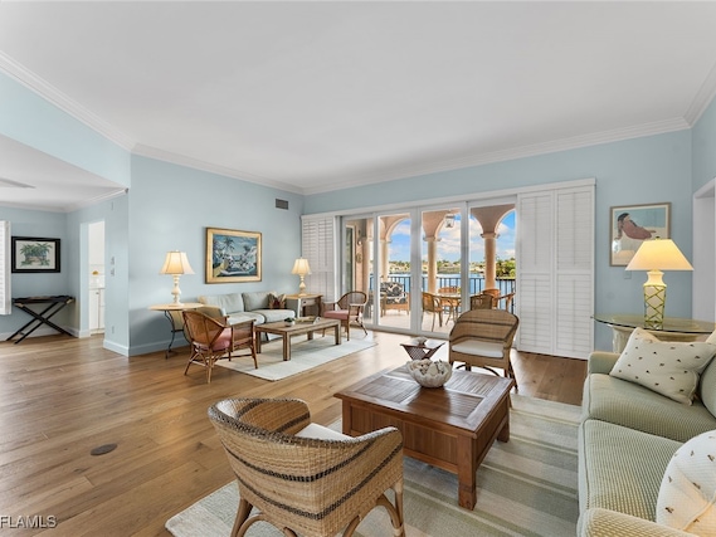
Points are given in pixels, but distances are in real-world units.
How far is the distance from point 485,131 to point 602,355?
9.90ft

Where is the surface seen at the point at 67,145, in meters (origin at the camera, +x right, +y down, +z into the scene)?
(-3.02, -1.29, 3.73)

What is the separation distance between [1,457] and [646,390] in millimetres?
4141

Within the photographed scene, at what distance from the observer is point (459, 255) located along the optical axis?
5590 mm

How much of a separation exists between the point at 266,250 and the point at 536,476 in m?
5.81

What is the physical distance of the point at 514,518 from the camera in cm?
165

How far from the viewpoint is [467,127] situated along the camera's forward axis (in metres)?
4.20

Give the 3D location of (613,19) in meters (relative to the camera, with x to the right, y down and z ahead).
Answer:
(1.78, -1.73, 2.32)

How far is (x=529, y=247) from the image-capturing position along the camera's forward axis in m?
4.82

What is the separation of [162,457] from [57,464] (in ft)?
2.07

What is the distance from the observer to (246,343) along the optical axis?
13.9 feet

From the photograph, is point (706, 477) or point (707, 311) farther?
point (707, 311)

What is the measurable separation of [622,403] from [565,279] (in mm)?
3112

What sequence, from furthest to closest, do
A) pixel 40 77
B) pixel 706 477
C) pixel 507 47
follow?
pixel 40 77 → pixel 507 47 → pixel 706 477

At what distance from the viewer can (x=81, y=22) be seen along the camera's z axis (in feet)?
8.11

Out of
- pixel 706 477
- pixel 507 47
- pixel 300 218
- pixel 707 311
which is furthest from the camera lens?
pixel 300 218

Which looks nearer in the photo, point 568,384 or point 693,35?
point 693,35

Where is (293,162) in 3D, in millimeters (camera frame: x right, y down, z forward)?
(-1040, -1737, 5709)

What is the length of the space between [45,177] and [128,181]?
850mm

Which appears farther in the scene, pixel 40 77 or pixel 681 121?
pixel 681 121

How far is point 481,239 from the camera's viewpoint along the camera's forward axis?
17.7 feet

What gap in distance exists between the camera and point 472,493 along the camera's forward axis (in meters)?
1.73

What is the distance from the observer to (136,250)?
4991mm
